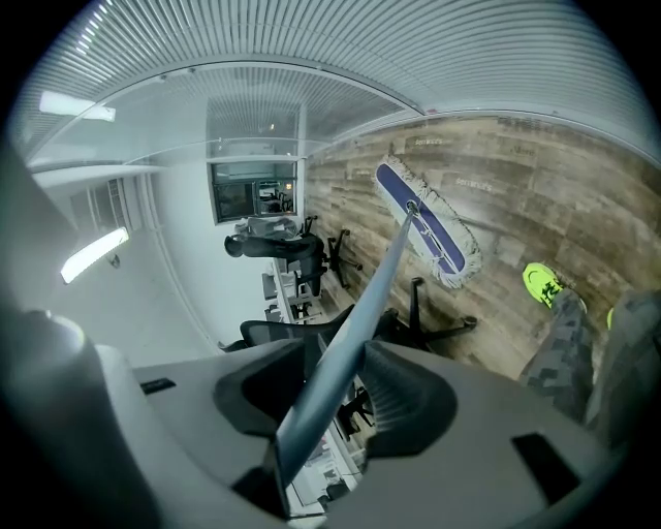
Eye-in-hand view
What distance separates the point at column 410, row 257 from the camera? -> 1.058 metres
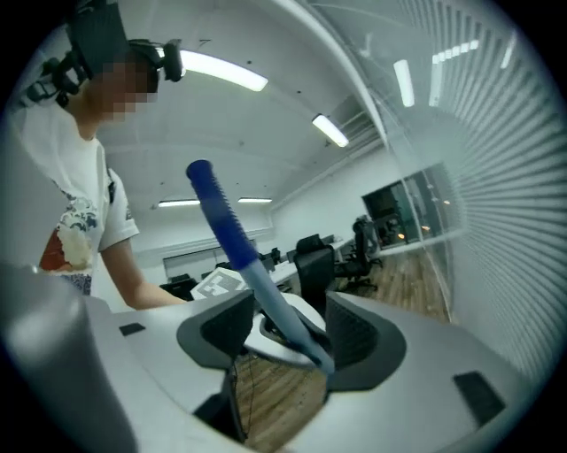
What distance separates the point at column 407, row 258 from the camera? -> 2.531 metres
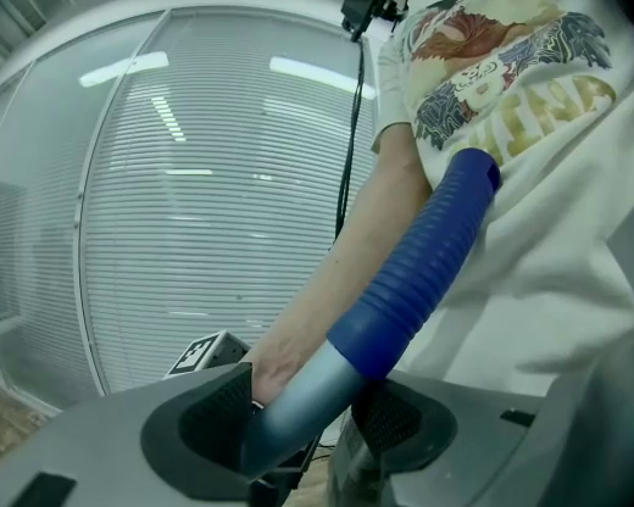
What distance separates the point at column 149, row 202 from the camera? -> 0.507 metres
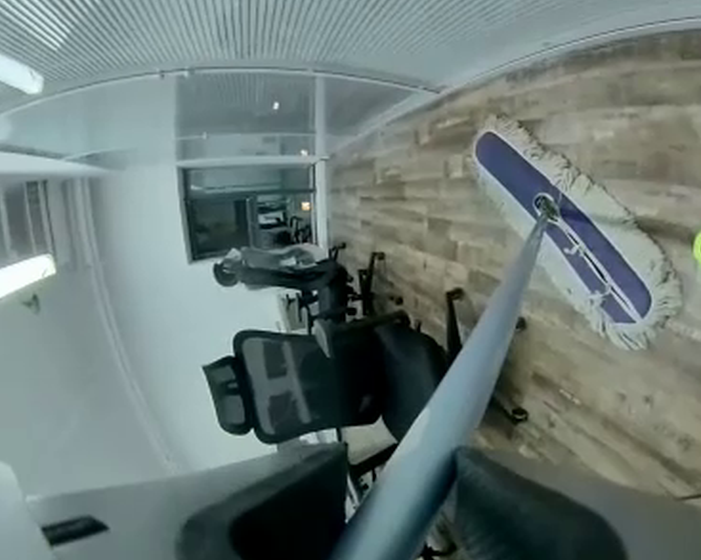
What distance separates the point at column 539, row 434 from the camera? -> 0.956 metres
